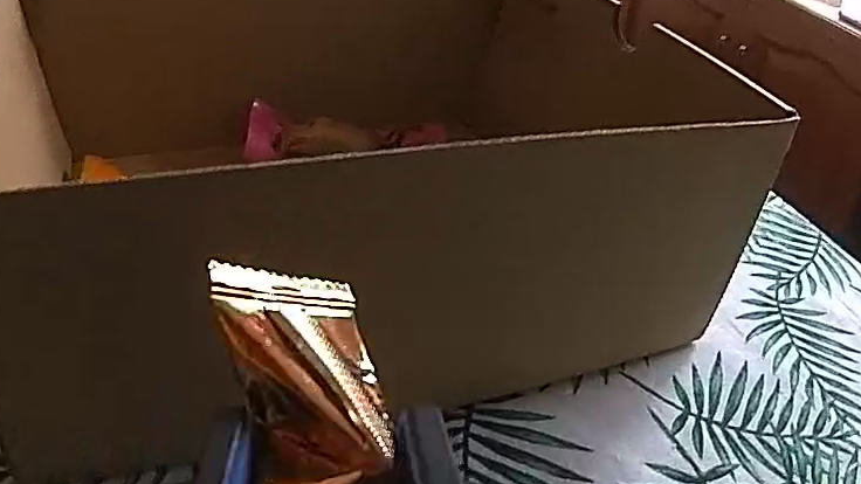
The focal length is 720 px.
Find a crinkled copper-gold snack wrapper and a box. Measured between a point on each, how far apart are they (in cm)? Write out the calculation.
Crinkled copper-gold snack wrapper: pixel (302, 363), depth ~ 11.8 cm
Box: pixel (569, 241), depth ~ 23.0 cm
Gap in the image plane ~ 8.6 cm
Depth gap = 23.0 - 11.8 = 11.2 cm
Distance = sqrt(gap in the image plane**2 + depth gap**2) = sqrt(8.6**2 + 11.2**2) = 14.1 cm
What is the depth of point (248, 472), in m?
0.11
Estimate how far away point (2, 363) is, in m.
0.19
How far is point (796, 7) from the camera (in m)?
1.13
